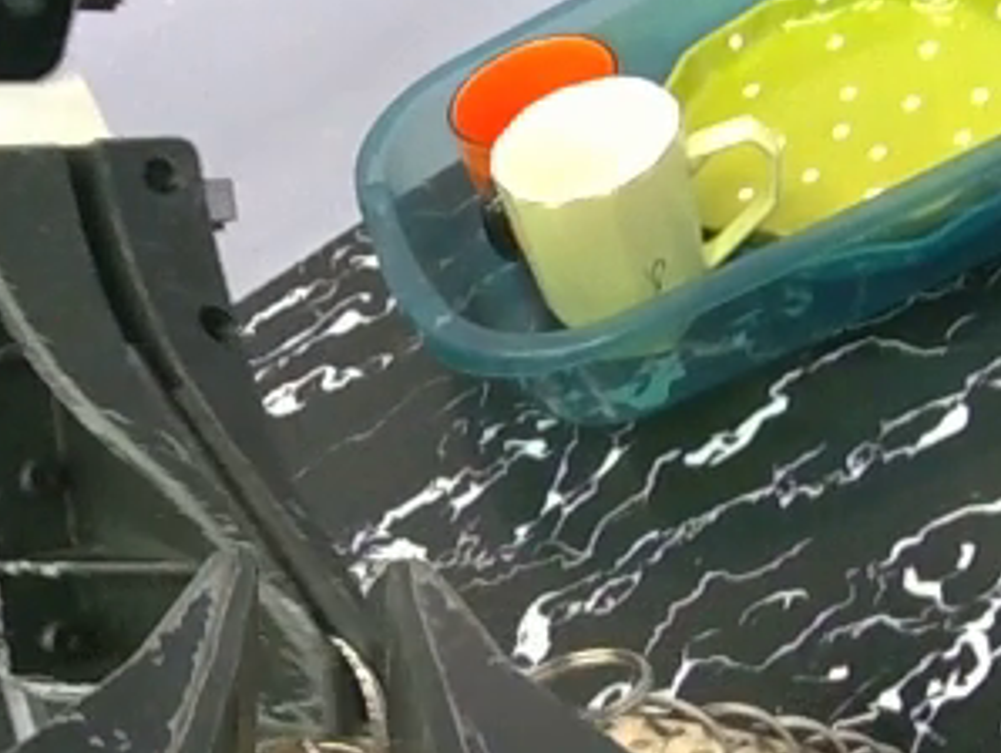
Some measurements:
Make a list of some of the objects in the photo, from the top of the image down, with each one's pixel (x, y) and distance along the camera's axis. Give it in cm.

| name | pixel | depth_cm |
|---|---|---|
| orange cup | [492, 99] | 66.5 |
| white mug | [592, 179] | 54.5 |

